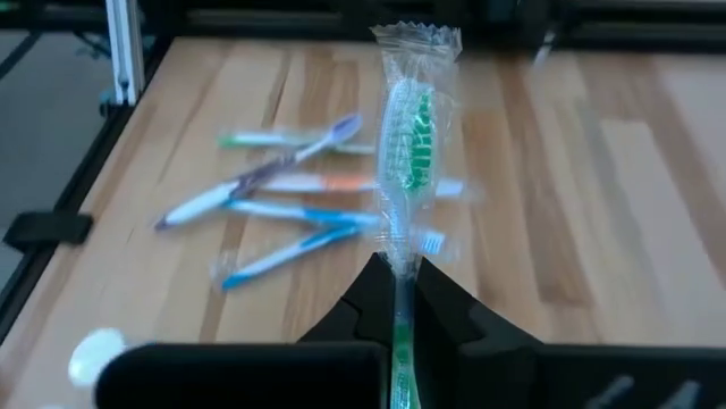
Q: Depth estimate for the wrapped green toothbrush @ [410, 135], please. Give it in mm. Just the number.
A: 93
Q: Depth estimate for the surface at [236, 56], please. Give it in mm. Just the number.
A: 404
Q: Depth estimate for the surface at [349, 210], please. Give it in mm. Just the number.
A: 295
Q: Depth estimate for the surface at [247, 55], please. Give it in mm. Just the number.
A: 404
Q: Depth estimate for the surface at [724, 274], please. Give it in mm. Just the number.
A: 267
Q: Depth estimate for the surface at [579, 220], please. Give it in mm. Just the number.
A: 292
